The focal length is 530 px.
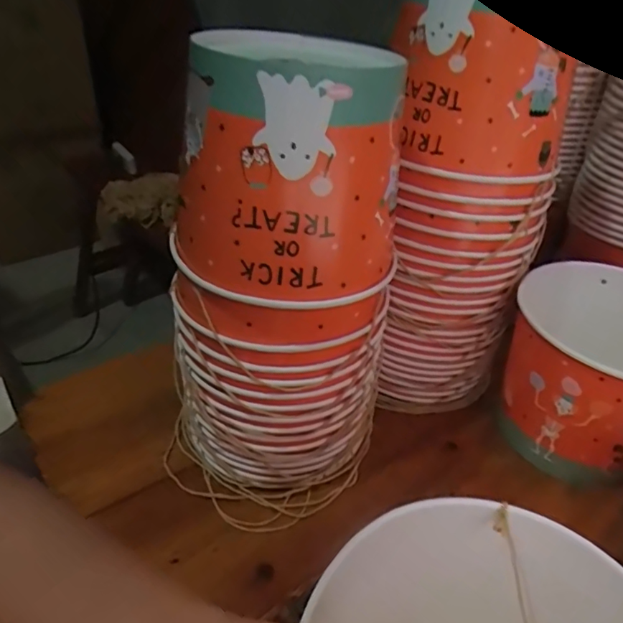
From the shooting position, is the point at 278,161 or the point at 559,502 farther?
the point at 559,502

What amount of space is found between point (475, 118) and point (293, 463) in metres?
0.294

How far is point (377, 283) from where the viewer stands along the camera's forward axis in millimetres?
352

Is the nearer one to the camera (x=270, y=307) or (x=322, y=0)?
(x=270, y=307)

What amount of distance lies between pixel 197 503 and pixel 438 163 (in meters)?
0.322

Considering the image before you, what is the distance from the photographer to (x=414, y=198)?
40.2 cm

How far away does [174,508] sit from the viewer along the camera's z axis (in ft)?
1.344

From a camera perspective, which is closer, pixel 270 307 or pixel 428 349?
pixel 270 307

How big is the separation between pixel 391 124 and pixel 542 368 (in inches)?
9.09

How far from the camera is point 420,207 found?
406mm

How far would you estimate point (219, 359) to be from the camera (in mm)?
368

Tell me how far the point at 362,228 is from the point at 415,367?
20.3cm

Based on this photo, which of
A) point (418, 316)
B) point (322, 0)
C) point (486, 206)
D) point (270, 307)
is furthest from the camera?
point (322, 0)

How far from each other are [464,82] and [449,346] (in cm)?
22.1

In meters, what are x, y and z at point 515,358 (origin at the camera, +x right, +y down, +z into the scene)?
(0.179, 0.041, 0.460)

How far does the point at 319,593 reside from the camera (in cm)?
23.1

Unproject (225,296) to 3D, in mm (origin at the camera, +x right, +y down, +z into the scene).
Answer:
(-55, -9, 335)

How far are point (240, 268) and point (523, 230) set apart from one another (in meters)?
0.240

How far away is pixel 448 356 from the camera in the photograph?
48.4cm

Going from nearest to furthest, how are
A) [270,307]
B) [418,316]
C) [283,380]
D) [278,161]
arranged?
[278,161], [270,307], [283,380], [418,316]

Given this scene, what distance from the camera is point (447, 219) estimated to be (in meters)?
0.418

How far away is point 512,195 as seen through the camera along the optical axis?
1.353 ft

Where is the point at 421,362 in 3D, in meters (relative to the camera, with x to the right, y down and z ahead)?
(0.101, 0.046, 0.482)
